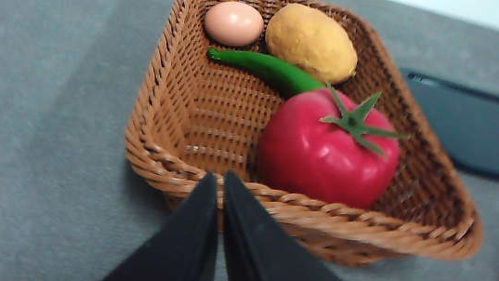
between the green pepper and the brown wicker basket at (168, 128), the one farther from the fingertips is the green pepper.
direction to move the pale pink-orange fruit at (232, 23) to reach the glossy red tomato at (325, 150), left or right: right
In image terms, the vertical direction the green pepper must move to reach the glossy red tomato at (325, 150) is down.
